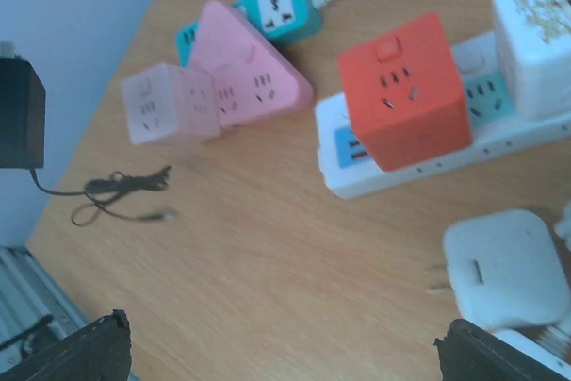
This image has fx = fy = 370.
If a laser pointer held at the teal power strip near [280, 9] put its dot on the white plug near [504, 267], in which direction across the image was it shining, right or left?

Right

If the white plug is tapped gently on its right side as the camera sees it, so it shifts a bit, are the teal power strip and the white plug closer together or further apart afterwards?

Closer together

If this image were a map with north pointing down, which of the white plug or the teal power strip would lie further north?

The white plug

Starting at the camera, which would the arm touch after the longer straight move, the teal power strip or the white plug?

The teal power strip

